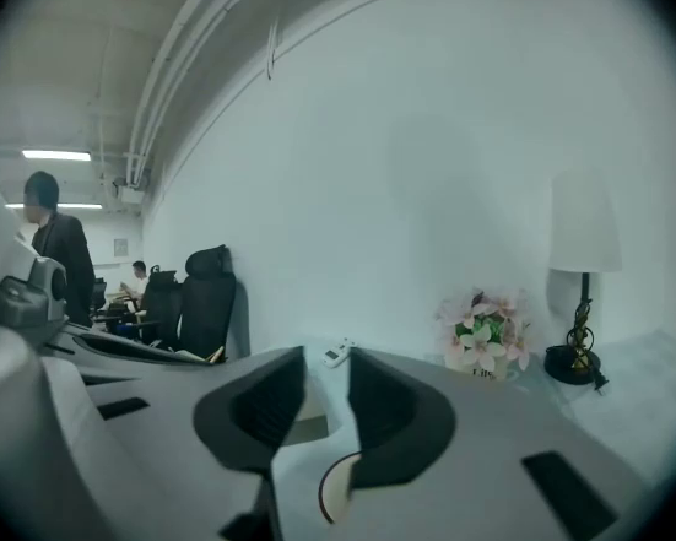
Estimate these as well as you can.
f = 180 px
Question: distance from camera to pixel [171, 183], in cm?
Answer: 156 cm.

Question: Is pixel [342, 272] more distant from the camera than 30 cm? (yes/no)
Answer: yes

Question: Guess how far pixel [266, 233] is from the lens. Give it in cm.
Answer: Close to 70 cm.

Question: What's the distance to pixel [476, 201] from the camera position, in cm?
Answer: The camera is 35 cm from pixel [476, 201].

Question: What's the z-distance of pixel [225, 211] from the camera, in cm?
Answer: The depth is 87 cm.

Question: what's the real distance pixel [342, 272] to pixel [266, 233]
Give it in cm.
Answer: approx 37 cm

